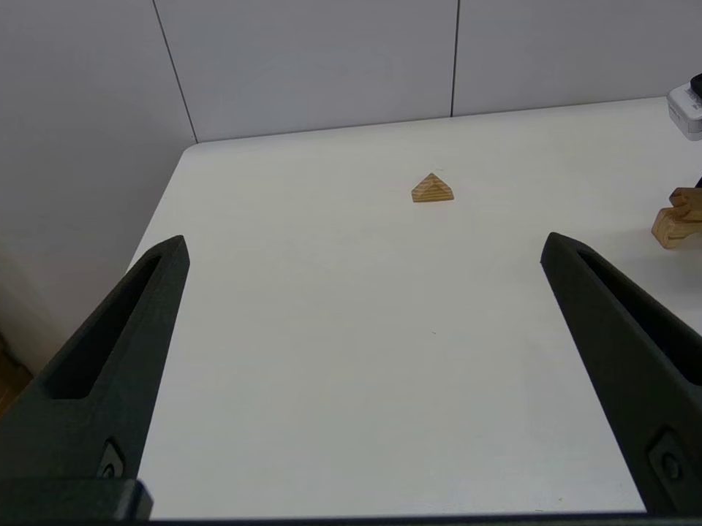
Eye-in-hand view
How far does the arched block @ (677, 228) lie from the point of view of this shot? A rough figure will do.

Roughly 18 inches from the viewpoint.

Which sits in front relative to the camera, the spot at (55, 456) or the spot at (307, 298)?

The spot at (55, 456) is closer to the camera.

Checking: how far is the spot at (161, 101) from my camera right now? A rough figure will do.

It's about 27 inches away.

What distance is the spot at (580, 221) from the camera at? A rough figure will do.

Its depth is about 20 inches.

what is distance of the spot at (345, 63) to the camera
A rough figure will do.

The spot at (345, 63) sits about 26 inches away.

